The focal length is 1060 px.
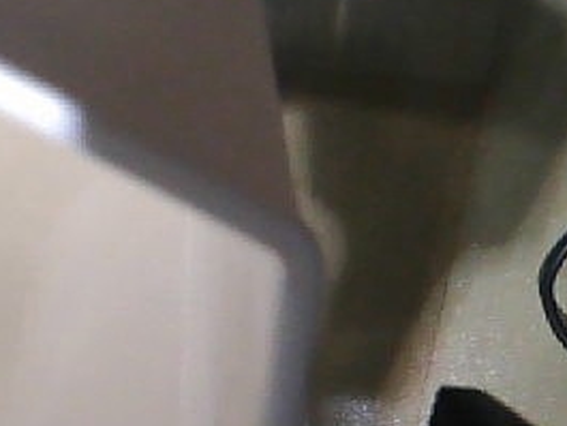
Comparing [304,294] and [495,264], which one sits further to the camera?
[495,264]

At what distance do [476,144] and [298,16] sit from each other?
12.3 centimetres

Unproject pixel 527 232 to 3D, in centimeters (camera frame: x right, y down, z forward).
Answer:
(13.7, 1.1, 63.1)

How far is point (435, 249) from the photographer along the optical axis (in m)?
0.635

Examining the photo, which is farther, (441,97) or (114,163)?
(441,97)

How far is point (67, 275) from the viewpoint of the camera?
1.052 feet

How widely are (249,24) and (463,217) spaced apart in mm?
434

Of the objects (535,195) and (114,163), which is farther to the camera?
(535,195)

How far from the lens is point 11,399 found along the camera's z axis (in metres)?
0.280

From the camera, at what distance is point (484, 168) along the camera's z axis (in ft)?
2.022

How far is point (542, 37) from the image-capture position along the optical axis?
58.9 cm

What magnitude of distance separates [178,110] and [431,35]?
480mm

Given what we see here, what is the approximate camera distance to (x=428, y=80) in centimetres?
59.7

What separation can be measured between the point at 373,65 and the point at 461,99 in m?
0.052

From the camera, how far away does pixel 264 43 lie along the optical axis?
20.5 cm

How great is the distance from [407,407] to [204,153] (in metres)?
0.579

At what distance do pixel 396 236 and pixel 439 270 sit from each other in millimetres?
34

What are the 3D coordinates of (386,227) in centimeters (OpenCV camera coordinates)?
(5.9, 0.9, 62.8)

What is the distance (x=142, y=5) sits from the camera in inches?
6.35

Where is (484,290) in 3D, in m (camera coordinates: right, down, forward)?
(0.116, 0.045, 0.644)

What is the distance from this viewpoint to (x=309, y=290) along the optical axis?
104 mm
